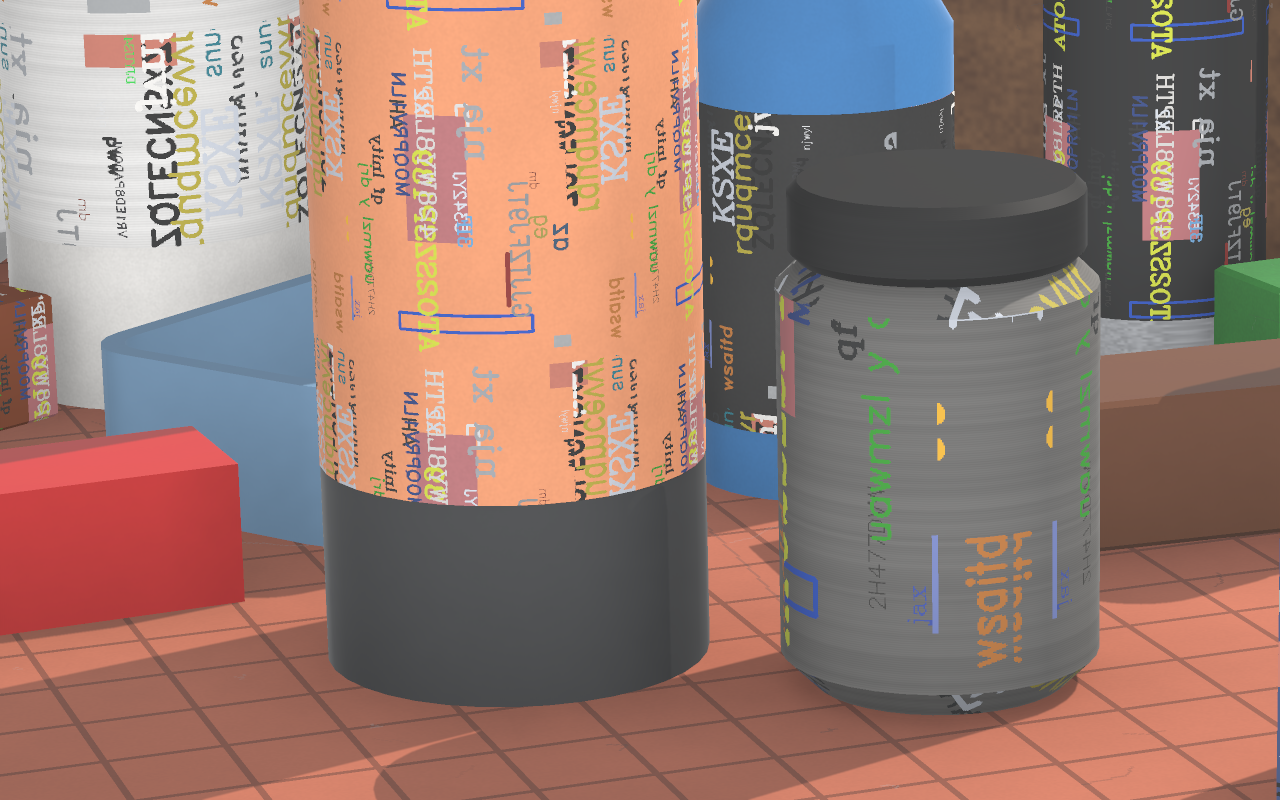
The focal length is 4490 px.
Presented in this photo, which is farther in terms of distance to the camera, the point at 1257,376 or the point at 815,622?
the point at 1257,376

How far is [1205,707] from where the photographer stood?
848mm

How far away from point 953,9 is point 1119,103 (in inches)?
4.40

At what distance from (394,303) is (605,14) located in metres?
0.068

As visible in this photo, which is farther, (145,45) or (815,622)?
(145,45)

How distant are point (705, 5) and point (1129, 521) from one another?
0.484 feet

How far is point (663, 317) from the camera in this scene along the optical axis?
2.800 feet

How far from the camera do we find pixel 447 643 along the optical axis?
0.857 metres

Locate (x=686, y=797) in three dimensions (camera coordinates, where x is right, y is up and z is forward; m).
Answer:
(0.008, -0.071, 0.807)

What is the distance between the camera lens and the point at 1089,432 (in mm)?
844

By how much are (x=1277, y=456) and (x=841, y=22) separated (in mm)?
131

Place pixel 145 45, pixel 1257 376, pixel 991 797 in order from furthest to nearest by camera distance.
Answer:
pixel 145 45 → pixel 1257 376 → pixel 991 797

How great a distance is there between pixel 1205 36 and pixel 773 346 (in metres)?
0.151

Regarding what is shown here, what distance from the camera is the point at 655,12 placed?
33.00 inches

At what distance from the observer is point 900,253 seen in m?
0.822

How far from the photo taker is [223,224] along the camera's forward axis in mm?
1071

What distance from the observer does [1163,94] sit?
3.487ft

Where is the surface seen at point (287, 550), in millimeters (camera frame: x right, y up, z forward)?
(-75, -32, 962)

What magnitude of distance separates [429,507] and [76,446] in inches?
4.55

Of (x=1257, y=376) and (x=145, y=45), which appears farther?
(x=145, y=45)

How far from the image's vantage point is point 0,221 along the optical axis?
1261mm

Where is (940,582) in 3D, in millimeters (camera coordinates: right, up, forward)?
(56, -34, 834)

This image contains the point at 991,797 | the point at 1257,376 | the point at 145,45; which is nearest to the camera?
the point at 991,797
